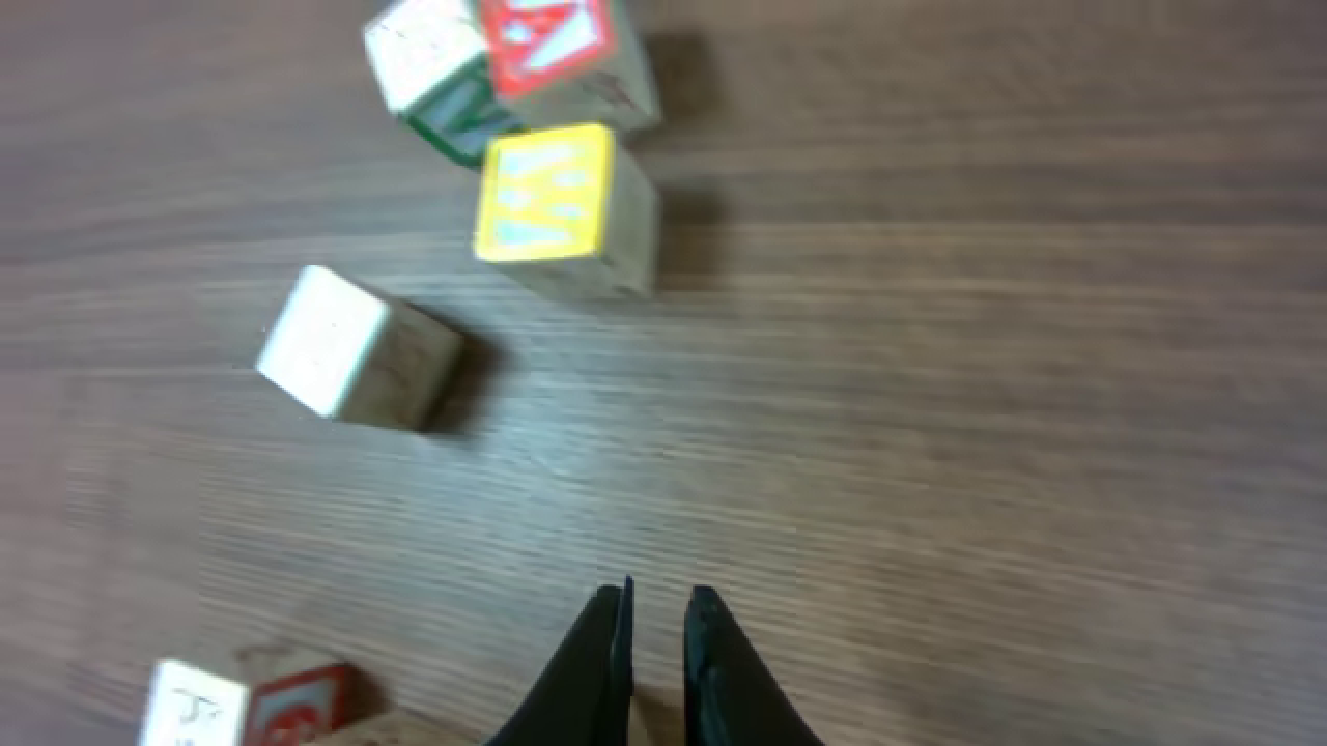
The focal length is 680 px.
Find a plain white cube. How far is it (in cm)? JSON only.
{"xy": [355, 347], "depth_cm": 15.6}
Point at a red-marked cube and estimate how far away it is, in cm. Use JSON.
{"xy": [237, 703], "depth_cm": 15.0}
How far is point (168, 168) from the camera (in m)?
0.248
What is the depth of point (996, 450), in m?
0.132
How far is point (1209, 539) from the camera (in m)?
0.118
